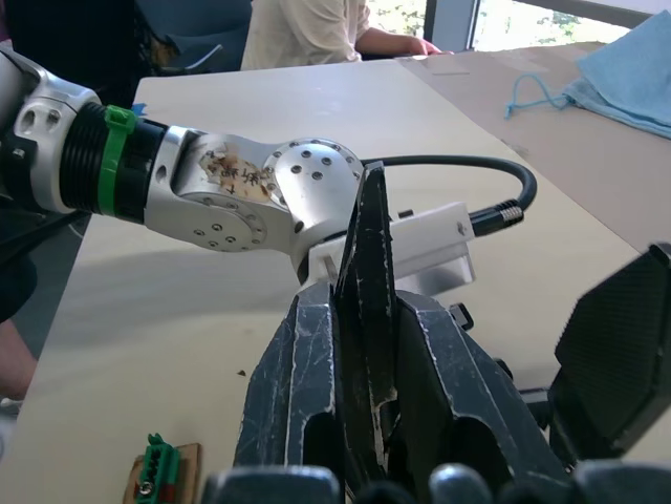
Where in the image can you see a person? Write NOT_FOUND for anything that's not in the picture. (337, 32)
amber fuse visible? no
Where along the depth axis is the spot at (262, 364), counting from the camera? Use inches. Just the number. 2.6
